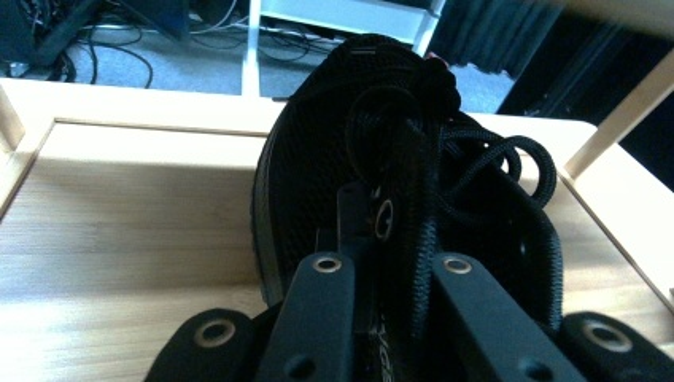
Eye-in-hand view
the spot at pixel (201, 185) distance to camera: 22.9 cm
camera range to the spot at pixel (209, 70): 147.2 cm
est. distance the spot at pixel (304, 338) to the spot at pixel (201, 185): 19.8 cm
estimated 3D distance, the spot at pixel (600, 244) to the spot at pixel (525, 86): 121.5 cm
3D dist the spot at pixel (209, 70) to the spot at pixel (54, 306): 149.0 cm
camera distance difference the spot at pixel (525, 86) vs the spot at pixel (307, 292): 123.9 cm
farther one between the spot at pixel (600, 244) and the spot at pixel (304, 338): the spot at pixel (600, 244)
the spot at pixel (54, 306) observed depth: 16.1 cm
